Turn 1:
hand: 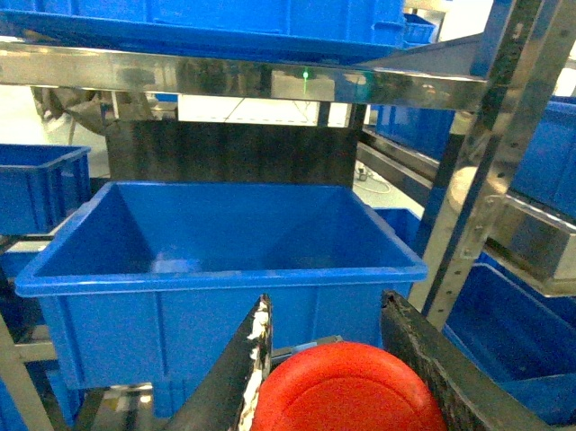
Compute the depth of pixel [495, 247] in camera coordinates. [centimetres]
~62.0 cm
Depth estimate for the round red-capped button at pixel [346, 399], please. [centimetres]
~7.1 cm
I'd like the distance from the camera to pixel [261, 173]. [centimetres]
~72.0 cm
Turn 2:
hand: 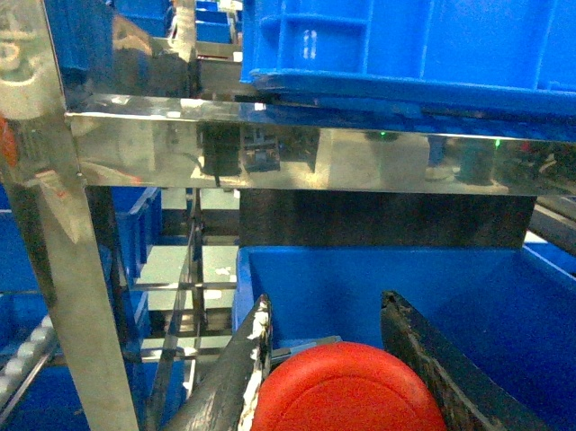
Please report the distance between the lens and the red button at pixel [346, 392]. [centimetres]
~6.9 cm
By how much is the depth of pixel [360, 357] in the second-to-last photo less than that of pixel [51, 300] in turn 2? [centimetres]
13.4 cm
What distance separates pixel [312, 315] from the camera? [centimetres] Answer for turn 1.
~45.3 cm
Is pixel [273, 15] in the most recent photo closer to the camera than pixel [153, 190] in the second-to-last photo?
Yes
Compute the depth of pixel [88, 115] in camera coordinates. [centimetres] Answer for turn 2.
~16.0 cm
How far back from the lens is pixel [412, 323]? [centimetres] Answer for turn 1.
~7.9 cm
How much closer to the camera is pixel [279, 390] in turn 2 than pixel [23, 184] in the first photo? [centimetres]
72.7 cm
